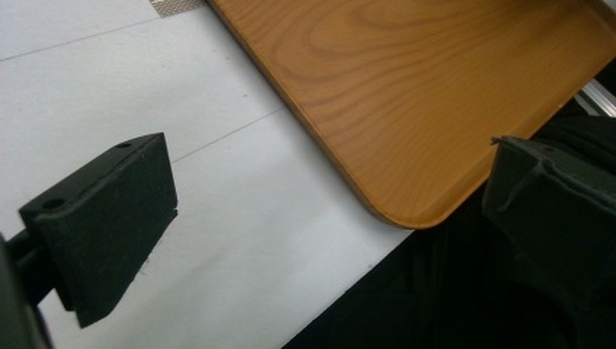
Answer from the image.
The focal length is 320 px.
is pixel 106,277 more distant from the lens than pixel 414,175
Return a boolean.
=> false
More than 25 cm between the camera and pixel 488,300? Return a boolean.
=> false
Please tell me the depth of pixel 74,58 as seen from the camera. (in centimeters)
=> Measured from the camera, pixel 74,58 is 17.1 cm away.
